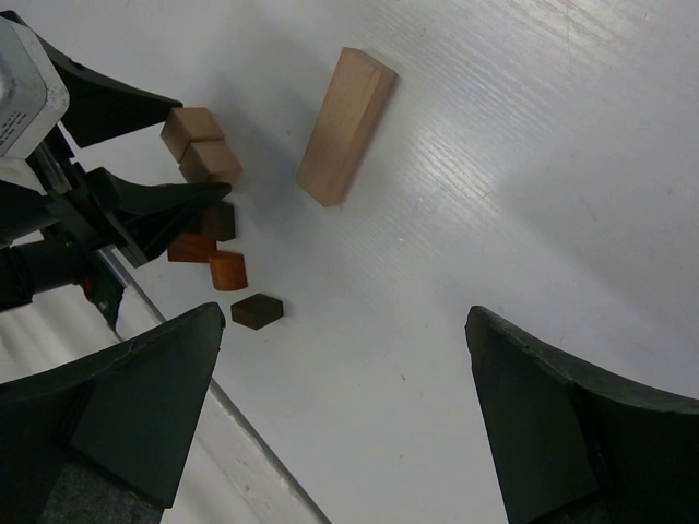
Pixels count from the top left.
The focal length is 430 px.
Of the tan bar and the small dark brown block, the one the claw is nearest to is the tan bar.
